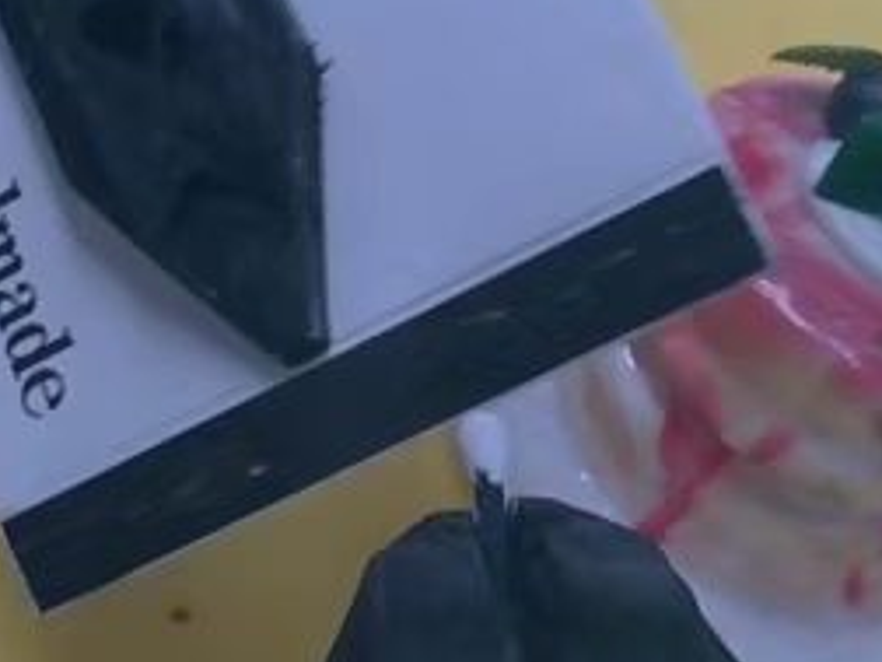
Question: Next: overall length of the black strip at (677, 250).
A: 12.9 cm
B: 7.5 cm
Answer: B

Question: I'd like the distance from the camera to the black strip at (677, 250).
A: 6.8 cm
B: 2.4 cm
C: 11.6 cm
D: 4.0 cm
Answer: C

